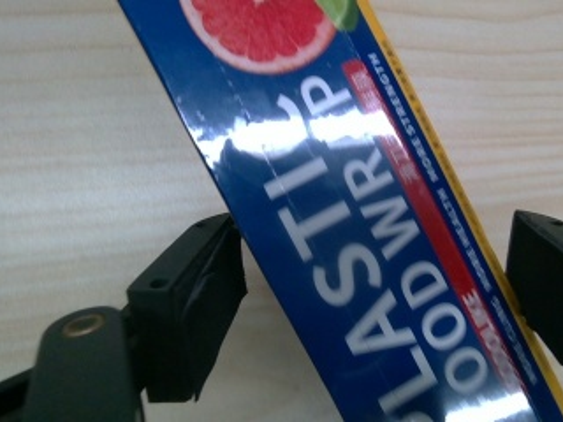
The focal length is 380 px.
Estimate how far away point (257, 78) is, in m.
0.069
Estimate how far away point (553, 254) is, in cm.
8.0
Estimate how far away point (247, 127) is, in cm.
6.9
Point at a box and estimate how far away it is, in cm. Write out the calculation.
Location: (284, 78)
Endpoints: (255, 256), (444, 157)
Apparent span = √((444 − 255)² + (256 − 157)²) = 213 px
Real span ≈ 4.1 cm
Distance = focal length × real span / apparent span = 380 × 4.1 / 213 = 7.3 cm
